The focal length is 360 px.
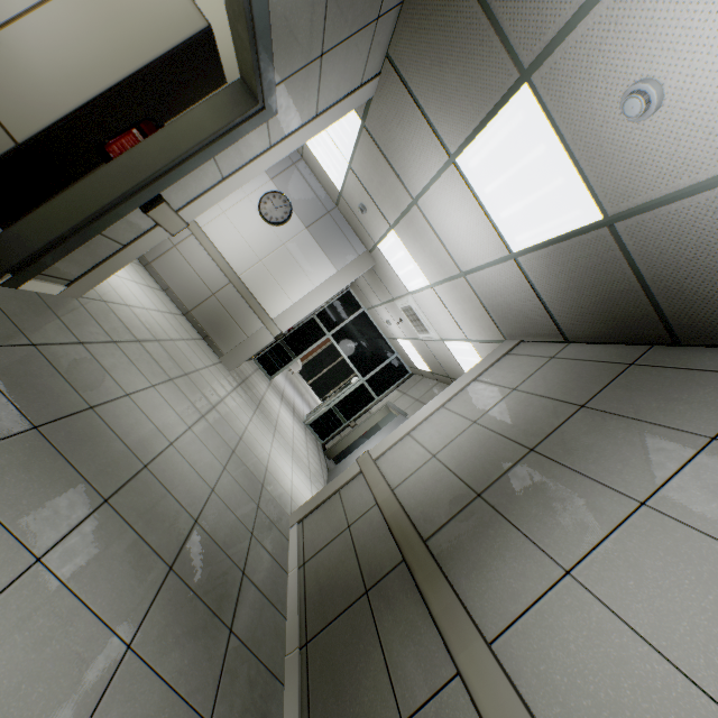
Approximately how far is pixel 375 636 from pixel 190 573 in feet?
3.63

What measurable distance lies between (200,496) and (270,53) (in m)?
2.94

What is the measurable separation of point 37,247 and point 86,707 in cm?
244

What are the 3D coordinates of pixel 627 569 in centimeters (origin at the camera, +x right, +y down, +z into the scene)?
(113, 88, 151)

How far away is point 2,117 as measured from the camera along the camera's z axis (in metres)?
2.27

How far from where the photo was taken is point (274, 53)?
2.13 metres

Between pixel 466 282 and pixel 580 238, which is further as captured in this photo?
pixel 466 282

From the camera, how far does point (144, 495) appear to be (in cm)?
215

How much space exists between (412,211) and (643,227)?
2.60m

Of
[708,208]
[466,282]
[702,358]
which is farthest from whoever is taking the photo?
[466,282]

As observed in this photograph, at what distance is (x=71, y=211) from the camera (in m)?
2.30

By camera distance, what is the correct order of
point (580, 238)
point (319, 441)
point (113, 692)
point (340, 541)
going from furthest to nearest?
point (319, 441) → point (340, 541) → point (580, 238) → point (113, 692)

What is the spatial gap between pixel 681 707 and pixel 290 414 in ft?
27.0

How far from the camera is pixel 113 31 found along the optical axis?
7.68ft

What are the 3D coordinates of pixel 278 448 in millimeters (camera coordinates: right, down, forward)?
(-1272, 1414, 5691)

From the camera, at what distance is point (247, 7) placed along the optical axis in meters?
1.74

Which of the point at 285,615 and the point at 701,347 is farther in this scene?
the point at 285,615

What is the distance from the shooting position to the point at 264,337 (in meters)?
6.39

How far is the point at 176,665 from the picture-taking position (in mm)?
1582

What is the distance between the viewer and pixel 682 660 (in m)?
1.18

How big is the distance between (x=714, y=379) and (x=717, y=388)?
3.5 inches

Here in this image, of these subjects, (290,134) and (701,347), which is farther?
(290,134)

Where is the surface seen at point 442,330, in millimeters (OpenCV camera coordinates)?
(1402, -480, 6023)
